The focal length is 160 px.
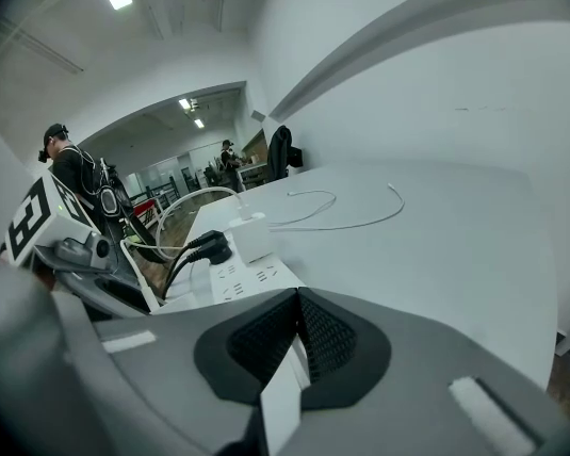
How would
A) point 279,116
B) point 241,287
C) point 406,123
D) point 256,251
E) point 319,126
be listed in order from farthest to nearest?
point 279,116 > point 319,126 > point 406,123 > point 256,251 > point 241,287

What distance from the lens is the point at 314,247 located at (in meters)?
0.26

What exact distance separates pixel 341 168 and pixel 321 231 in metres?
0.62

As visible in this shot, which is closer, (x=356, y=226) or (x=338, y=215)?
(x=356, y=226)

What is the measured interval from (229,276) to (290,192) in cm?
45.7

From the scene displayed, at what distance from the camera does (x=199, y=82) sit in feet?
5.58

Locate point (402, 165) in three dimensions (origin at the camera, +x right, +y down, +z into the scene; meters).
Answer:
(0.514, -0.267, 0.560)

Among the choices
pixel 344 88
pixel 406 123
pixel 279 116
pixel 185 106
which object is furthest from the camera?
pixel 185 106

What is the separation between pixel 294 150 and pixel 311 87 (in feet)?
2.35

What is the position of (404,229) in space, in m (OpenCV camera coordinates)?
(0.196, 0.007, 0.223)

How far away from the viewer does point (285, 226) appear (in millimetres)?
354

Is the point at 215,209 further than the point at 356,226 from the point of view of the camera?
Yes

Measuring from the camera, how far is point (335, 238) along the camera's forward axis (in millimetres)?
264

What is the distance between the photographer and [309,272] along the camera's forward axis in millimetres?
213

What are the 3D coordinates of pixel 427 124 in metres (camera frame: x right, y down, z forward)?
(0.706, -0.506, 0.512)

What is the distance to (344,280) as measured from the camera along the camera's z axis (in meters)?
0.18

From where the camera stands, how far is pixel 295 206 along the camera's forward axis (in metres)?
0.45

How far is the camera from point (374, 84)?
25.90 inches

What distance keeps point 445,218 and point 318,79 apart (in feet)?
5.12

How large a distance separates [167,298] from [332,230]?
0.31 meters

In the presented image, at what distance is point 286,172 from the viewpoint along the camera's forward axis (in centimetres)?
165.4

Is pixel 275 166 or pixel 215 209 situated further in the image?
pixel 275 166

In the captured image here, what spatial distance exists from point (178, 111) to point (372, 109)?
19.331ft
